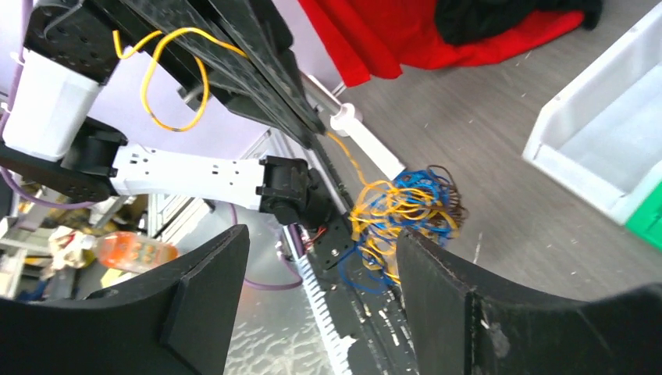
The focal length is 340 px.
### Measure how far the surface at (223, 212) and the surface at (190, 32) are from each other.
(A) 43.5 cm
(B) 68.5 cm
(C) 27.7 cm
(B) 68.5 cm

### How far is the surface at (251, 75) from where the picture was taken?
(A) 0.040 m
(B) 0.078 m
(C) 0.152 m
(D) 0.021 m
(C) 0.152 m

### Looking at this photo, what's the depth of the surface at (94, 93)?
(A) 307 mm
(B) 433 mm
(A) 307 mm

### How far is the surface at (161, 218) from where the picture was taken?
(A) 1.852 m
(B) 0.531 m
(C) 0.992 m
(C) 0.992 m

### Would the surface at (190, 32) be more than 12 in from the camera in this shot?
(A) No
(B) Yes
(A) No

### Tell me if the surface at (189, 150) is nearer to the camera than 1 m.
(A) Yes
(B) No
(A) Yes

